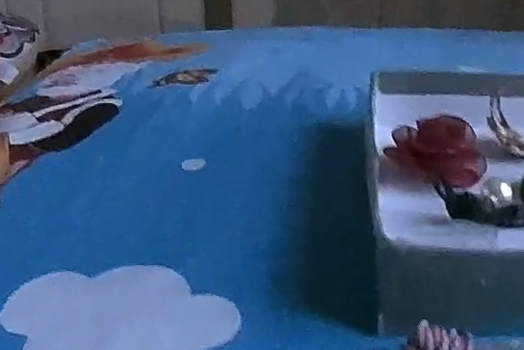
Input: Suppose the picture is rotated 270 degrees counterclockwise. Is the red rose brooch then in the top or bottom half?
Output: Bottom
Input: Is the left half of the image free of the red rose brooch?
Output: Yes
